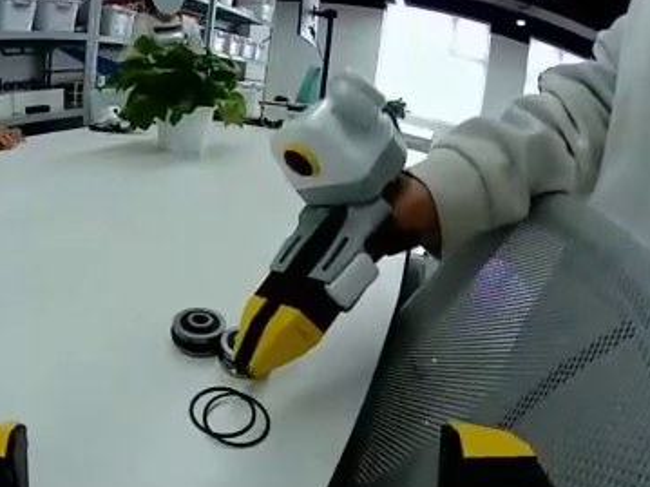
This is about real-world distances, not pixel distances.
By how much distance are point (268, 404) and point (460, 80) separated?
5.641 metres

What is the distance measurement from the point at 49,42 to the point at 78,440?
2.743 meters

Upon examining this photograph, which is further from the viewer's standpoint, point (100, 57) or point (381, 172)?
point (100, 57)

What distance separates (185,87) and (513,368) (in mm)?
868

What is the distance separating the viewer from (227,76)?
855 millimetres

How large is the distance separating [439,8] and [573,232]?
575.5 centimetres

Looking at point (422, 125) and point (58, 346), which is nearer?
point (58, 346)

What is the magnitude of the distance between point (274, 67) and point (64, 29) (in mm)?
3955

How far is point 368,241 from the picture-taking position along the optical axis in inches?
9.26

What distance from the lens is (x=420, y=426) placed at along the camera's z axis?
23.0 centimetres

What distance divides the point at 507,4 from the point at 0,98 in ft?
17.840

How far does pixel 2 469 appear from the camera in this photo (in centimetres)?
5.3

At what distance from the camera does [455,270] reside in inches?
14.46

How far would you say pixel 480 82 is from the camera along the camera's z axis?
15.808 ft

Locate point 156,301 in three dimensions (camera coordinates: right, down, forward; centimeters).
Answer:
(-15.4, 5.4, 32.3)

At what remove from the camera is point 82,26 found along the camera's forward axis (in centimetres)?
199.9

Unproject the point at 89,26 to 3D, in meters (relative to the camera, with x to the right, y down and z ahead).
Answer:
(-1.492, -1.510, 1.901)

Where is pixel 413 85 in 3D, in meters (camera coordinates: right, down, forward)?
(1.364, -2.259, 5.133)

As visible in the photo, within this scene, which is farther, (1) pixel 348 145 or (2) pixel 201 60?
(2) pixel 201 60

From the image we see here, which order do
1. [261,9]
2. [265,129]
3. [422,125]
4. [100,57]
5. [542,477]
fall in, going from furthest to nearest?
1. [422,125]
2. [261,9]
3. [100,57]
4. [265,129]
5. [542,477]

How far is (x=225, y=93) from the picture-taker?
0.864 meters

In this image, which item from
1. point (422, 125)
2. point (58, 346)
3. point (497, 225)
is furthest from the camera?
point (422, 125)

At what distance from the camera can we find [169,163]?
2.568 feet
